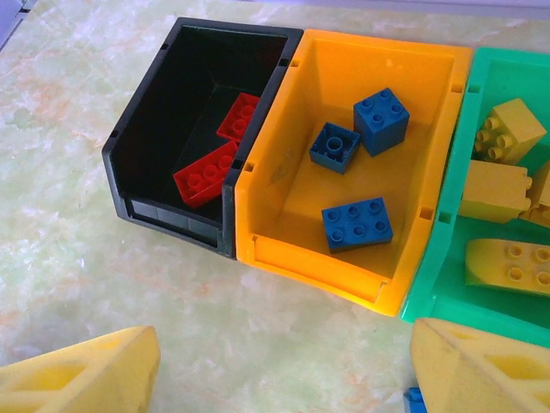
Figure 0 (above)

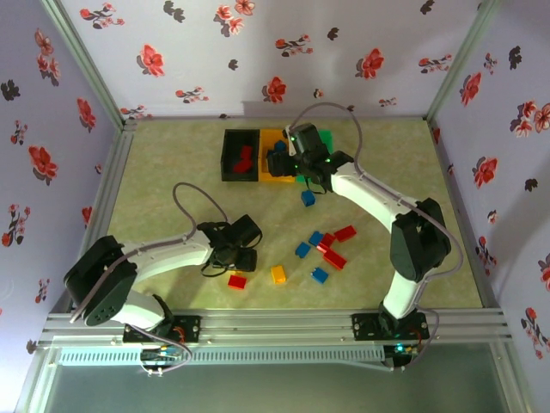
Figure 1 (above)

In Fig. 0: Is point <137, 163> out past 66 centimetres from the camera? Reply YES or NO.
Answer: NO
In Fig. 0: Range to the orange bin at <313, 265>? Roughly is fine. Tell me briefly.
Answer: Approximately 23 centimetres.
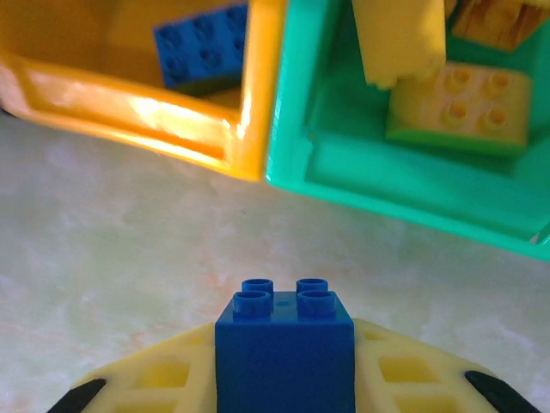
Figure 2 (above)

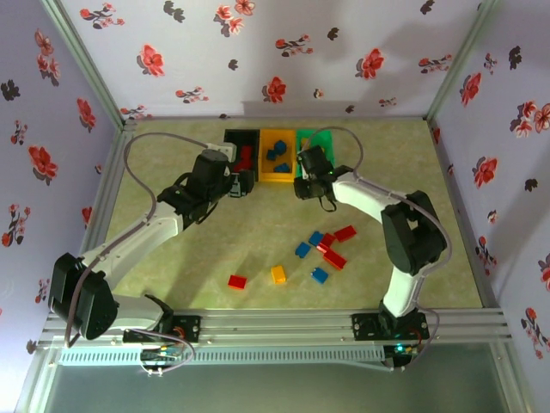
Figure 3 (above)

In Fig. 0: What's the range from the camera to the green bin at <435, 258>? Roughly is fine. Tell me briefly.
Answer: Looks like 18 centimetres.
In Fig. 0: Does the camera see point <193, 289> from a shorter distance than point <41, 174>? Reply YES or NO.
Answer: YES
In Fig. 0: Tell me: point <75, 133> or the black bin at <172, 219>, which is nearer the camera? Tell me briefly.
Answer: The black bin at <172, 219> is nearer.
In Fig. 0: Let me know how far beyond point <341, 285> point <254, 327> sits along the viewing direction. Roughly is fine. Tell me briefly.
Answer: Point <254, 327> is 4 centimetres farther back.
